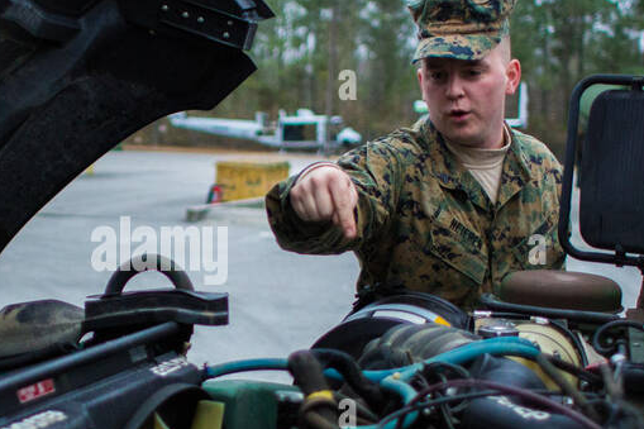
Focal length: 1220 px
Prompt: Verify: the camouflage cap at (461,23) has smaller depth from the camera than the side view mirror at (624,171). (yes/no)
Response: no

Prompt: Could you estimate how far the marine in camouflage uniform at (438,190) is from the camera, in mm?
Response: 2584 mm

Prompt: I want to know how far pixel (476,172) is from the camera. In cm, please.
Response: 261.9 cm

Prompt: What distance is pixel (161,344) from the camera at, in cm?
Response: 175.3 cm

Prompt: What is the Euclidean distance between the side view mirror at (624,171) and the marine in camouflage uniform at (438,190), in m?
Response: 0.910 m

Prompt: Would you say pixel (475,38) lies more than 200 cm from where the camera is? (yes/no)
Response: yes

